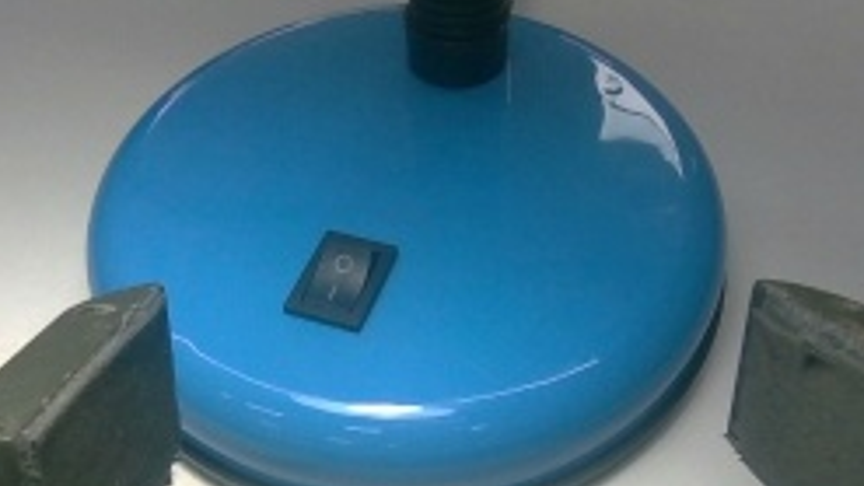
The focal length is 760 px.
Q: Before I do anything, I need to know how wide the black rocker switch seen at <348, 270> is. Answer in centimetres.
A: around 1.4 centimetres
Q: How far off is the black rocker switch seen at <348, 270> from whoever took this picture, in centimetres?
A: around 14.3 centimetres
